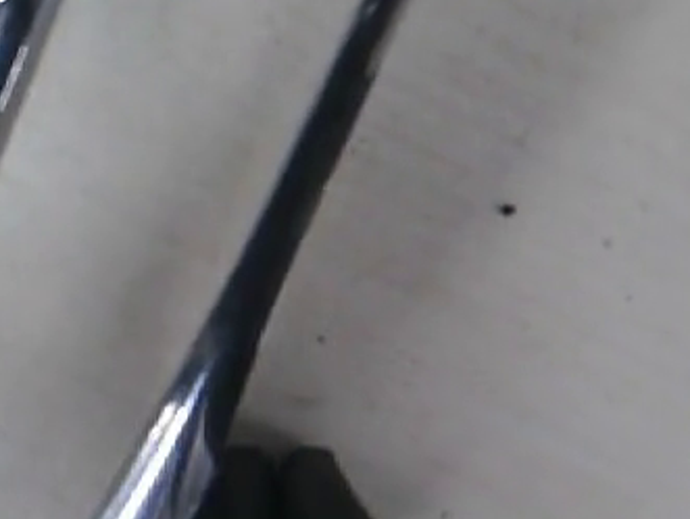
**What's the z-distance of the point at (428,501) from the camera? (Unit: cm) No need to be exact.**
The point at (428,501) sits about 13 centimetres away.

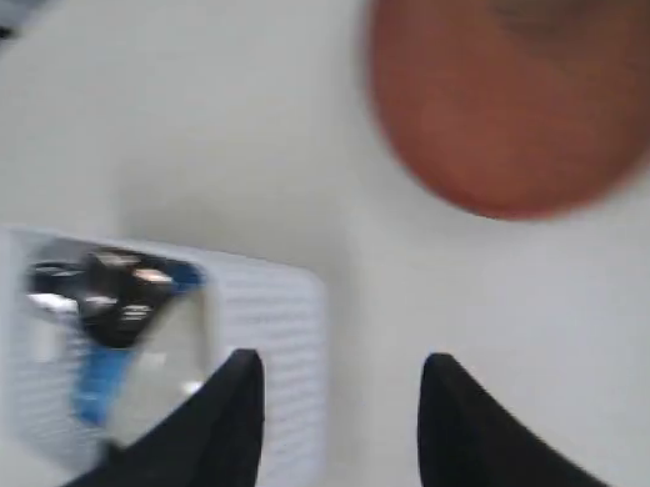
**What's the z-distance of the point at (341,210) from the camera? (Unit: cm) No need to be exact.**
The point at (341,210) sits about 34 centimetres away.

